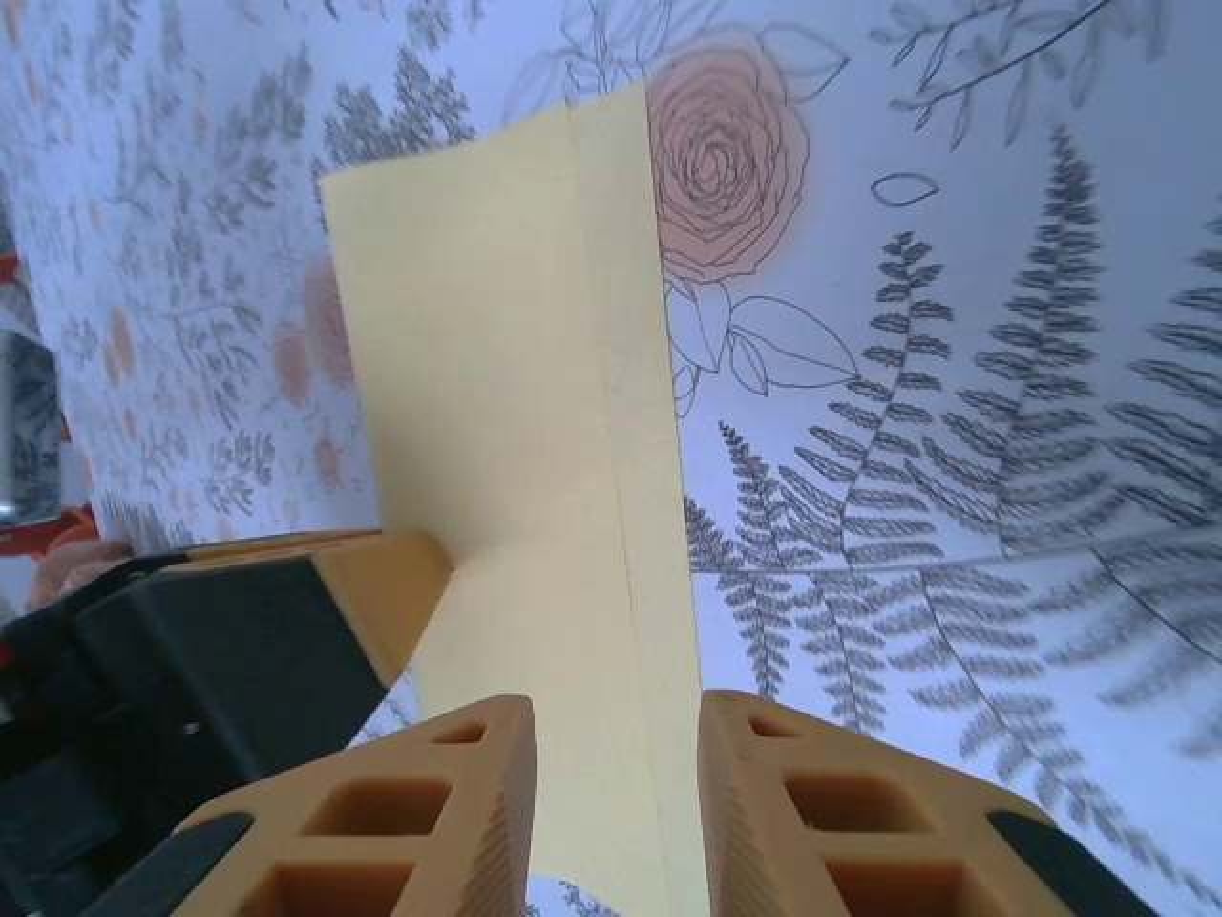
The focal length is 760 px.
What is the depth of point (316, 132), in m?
0.218
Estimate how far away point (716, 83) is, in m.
0.124
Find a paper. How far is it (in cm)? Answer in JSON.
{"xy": [506, 319], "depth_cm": 17.5}
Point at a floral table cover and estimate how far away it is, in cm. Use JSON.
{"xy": [940, 211], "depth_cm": 10.4}
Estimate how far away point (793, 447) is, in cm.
12.9
